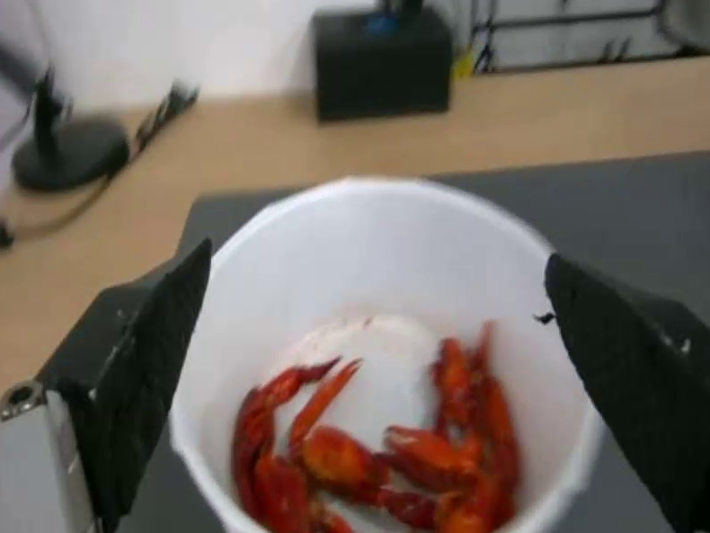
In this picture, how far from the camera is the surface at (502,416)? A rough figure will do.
Roughly 28 centimetres
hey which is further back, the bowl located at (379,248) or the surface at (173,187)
The surface at (173,187)
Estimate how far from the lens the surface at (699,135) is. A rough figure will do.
Roughly 60 centimetres
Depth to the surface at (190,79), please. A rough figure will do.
Roughly 74 centimetres
